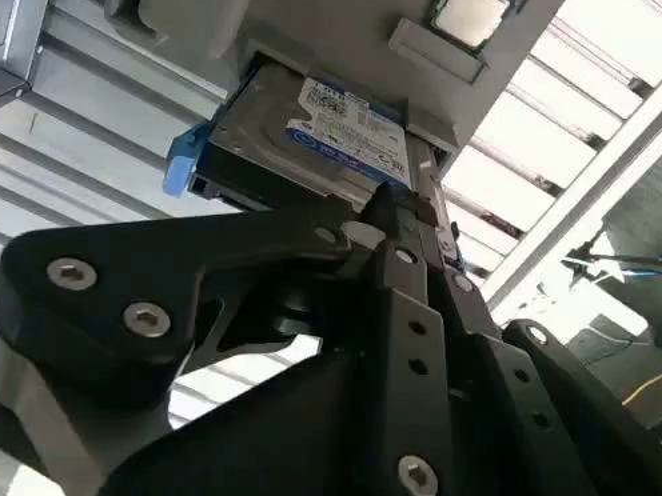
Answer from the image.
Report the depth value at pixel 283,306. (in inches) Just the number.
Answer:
4.2
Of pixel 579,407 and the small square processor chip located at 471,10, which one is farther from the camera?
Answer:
small square processor chip located at 471,10
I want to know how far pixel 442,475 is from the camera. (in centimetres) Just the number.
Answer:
6.6
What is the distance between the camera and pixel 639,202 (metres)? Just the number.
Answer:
1.214
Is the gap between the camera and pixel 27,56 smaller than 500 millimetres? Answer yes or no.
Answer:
Yes
